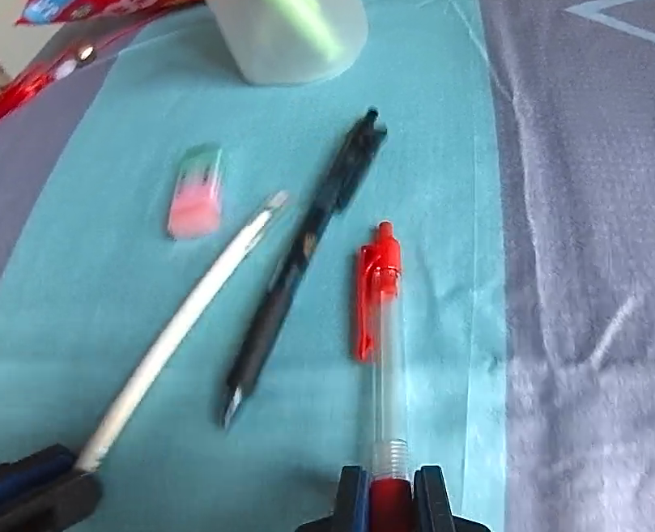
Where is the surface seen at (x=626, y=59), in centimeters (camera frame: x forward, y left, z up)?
(20.2, -14.3, 11.1)

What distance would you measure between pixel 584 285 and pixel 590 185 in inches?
1.76

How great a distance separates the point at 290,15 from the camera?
20.5 cm

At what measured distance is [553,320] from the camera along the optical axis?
0.463ft

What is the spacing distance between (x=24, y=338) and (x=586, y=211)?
0.242 m

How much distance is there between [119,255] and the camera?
210mm

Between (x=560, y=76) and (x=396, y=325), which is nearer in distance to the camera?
(x=396, y=325)

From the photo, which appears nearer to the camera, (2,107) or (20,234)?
(20,234)

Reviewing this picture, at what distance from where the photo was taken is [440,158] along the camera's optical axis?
191 mm

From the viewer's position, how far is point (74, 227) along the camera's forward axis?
23.3 centimetres

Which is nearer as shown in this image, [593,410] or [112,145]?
[593,410]

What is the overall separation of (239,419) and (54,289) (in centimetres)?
12.5

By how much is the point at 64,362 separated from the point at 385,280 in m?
0.136

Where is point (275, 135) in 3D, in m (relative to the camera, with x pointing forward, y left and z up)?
(0.224, 0.024, 0.060)

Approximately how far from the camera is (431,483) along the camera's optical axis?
105mm

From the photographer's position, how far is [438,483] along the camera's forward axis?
10.6 cm

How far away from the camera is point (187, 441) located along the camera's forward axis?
5.97 inches
